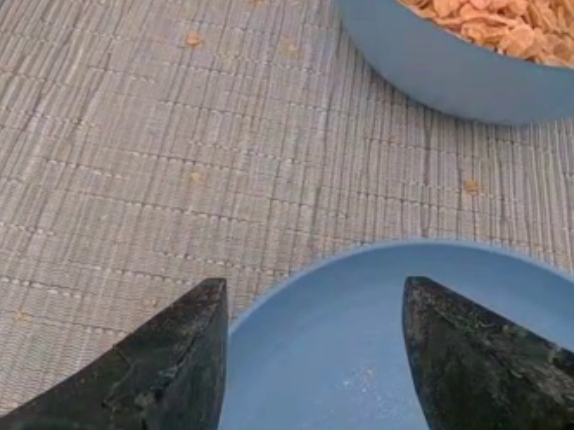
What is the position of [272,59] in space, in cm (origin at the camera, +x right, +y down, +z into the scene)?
(-0.8, -7.7, 27.6)

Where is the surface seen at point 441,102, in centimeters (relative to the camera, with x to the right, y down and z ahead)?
(6.7, -4.9, 24.5)

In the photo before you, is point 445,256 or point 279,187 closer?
point 445,256

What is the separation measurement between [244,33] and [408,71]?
0.09 m

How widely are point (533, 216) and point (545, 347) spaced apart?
191 millimetres

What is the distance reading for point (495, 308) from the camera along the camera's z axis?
0.707 ft

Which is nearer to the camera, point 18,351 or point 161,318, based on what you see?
point 161,318

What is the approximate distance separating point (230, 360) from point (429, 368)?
0.323ft

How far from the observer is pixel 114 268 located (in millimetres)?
216

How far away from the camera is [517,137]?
0.890 ft

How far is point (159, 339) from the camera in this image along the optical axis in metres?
0.08

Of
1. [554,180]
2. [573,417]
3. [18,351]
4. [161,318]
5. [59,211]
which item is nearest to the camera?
[573,417]

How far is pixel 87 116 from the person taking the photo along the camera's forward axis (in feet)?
0.81

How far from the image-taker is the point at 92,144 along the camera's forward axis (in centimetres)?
24.1

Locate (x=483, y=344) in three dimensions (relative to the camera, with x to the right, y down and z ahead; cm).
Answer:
(2.7, 1.8, 7.7)

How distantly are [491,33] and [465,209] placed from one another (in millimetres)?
79

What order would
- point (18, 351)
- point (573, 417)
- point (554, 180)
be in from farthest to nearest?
point (554, 180) > point (18, 351) > point (573, 417)

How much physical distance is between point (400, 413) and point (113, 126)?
0.549 feet

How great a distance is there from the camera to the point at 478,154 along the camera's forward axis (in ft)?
0.87

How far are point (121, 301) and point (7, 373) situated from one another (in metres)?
0.05

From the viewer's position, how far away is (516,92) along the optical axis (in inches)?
8.62

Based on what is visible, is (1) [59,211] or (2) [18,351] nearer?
(2) [18,351]

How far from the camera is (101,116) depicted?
0.815 ft
